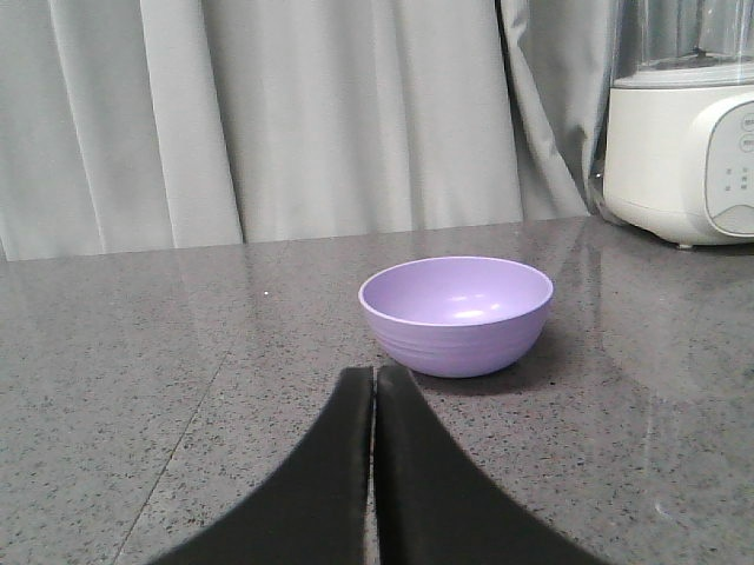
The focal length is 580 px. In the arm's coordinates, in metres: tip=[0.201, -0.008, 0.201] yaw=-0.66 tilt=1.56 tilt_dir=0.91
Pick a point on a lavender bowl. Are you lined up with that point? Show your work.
Lavender bowl: pixel (449, 332)
Going straight down, the gripper lands: below the image
Gap right in the image ≈ 0.043 m
Gap up in the image ≈ 0.208 m
Image right, in the arm's axes = (cos(yaw), sin(yaw)) = (cos(-0.66), sin(-0.66)) = (0.790, -0.613)
Image up, in the arm's axes = (-sin(yaw), cos(yaw)) = (0.613, 0.790)
Move = gap right × image right + gap up × image up = 0.043 × (0.790, -0.613) + 0.208 × (0.613, 0.790) = (0.161, 0.138) m
Target = tip + move = (0.201, -0.008) + (0.161, 0.138) = (0.362, 0.130) m
Distance to move = √(0.161² + 0.138²) = 0.212 m
Lined up (within 0.02 m)? 0.212 ≥ 0.02, so no
